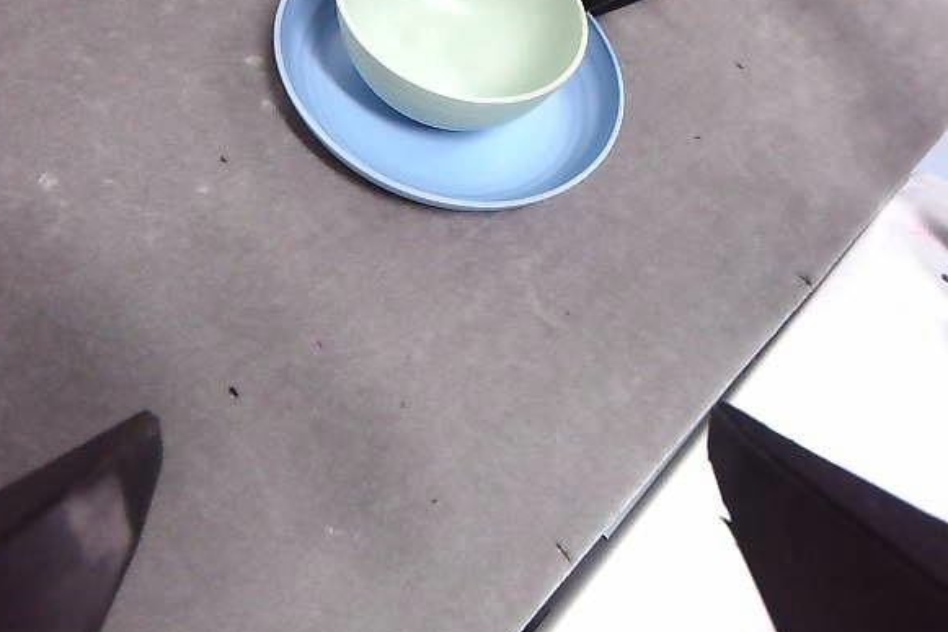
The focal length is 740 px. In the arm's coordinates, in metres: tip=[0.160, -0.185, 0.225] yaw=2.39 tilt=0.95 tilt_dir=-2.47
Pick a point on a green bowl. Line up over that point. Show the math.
Green bowl: pixel (459, 12)
Where the gripper would land: (341, 609)
Gap right in the picture ≈ 0.048 m
Gap up in the picture ≈ 0.327 m
Picture right, in the arm's axes = (cos(yaw), sin(yaw)) = (cos(2.39), sin(2.39)) = (-0.731, 0.683)
Picture up, in the arm's axes = (-sin(yaw), cos(yaw)) = (-0.683, -0.731)
Move = gap right × picture right + gap up × picture up = 0.048 × (-0.731, 0.683) + 0.327 × (-0.683, -0.731) = (-0.258, -0.206) m
New position = tip + move = (0.160, -0.185) + (-0.258, -0.206) = (-0.098, -0.391) m
Length of the move = √((-0.258)² + (-0.206)²) = 0.330 m
Lined up to begin with (within 0.02 m)? 0.330 ≥ 0.02, so no
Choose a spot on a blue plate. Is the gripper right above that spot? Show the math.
Blue plate: pixel (532, 152)
Where the gripper would land: (341, 609)
Gap right in the picture ≈ 0.091 m
Gap up in the picture ≈ 0.235 m
Picture right, in the arm's axes = (cos(yaw), sin(yaw)) = (cos(2.39), sin(2.39)) = (-0.731, 0.683)
Picture up, in the arm's axes = (-sin(yaw), cos(yaw)) = (-0.683, -0.731)
Move = gap right × picture right + gap up × picture up = 0.091 × (-0.731, 0.683) + 0.235 × (-0.683, -0.731) = (-0.227, -0.110) m
New position = tip + move = (0.160, -0.185) + (-0.227, -0.110) = (-0.067, -0.295) m
Length of the move = √((-0.227)² + (-0.110)²) = 0.252 m
Lined up (within 0.02 m)? 0.252 ≥ 0.02, so no
